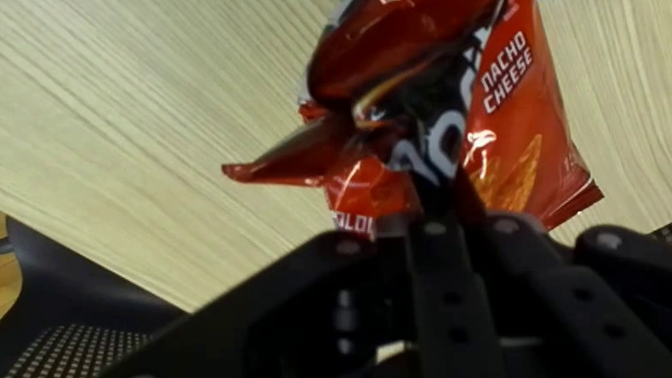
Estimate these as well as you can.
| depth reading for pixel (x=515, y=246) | 12.0 centimeters |
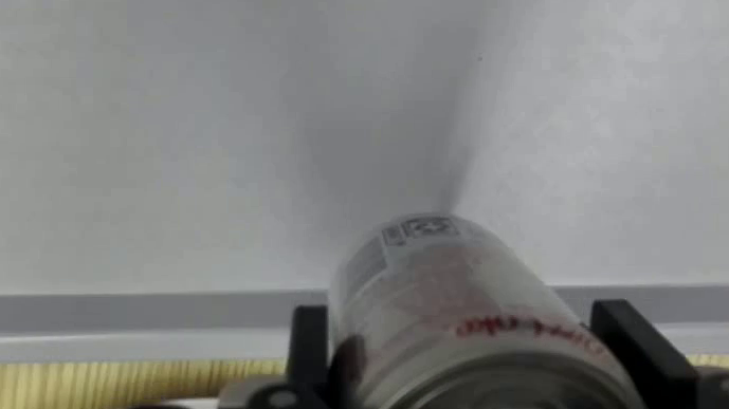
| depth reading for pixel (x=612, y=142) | 26.6 centimeters |
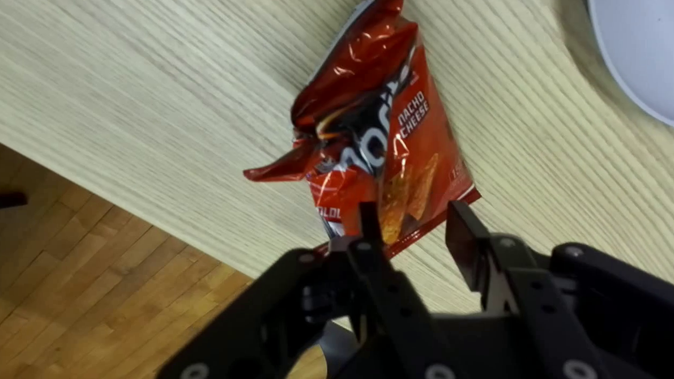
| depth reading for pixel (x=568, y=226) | 28.0 centimeters |
